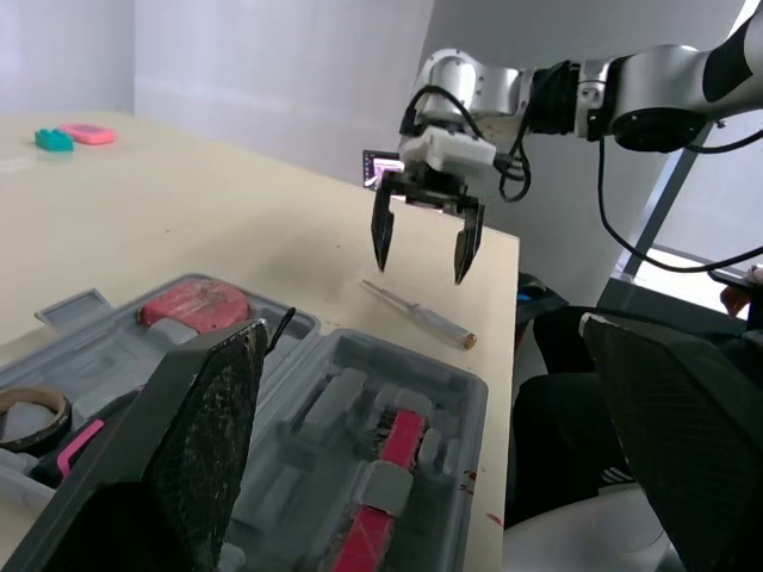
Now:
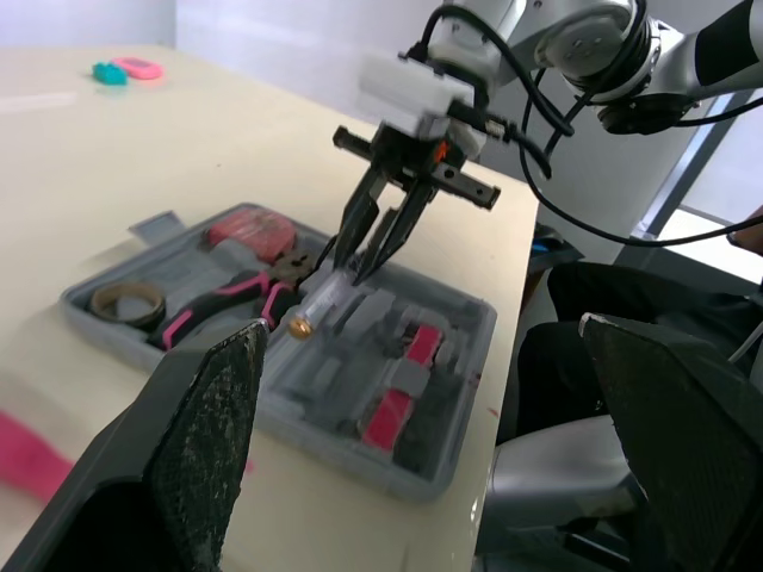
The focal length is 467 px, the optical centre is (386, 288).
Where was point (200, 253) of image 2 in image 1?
[129, 337]
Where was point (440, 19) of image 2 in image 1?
moved
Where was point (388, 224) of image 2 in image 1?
moved
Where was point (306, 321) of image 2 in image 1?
hidden
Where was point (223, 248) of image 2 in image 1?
[159, 330]
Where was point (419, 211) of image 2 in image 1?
moved
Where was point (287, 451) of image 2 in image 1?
out of view
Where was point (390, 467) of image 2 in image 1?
out of view
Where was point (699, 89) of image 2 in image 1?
moved
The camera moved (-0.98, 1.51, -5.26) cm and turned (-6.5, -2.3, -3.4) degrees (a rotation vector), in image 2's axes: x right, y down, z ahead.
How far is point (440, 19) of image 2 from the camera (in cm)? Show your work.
Match in image 1: it moved, so can't triangulate
Estimated depth ≈ 25.8 cm
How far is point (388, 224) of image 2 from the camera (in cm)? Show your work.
Match in image 1: it moved, so can't triangulate
Estimated depth ≈ 28.0 cm
